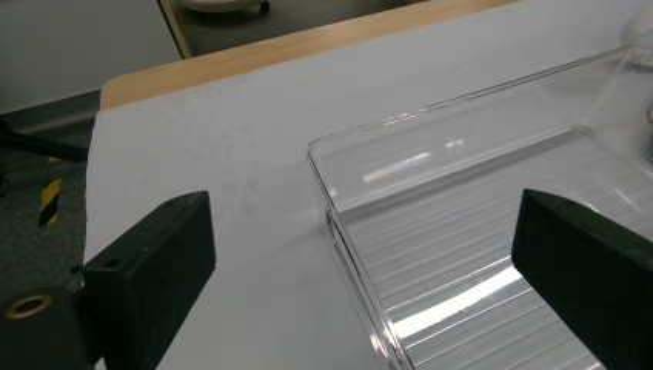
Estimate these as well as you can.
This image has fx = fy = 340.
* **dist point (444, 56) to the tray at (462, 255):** 24.5 centimeters.
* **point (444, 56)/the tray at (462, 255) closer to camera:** The tray at (462, 255).
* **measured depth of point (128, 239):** 6.8 centimeters.
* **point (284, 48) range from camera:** 42.3 centimeters.
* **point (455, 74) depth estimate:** 35.1 centimeters.
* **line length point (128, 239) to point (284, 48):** 40.0 centimeters.
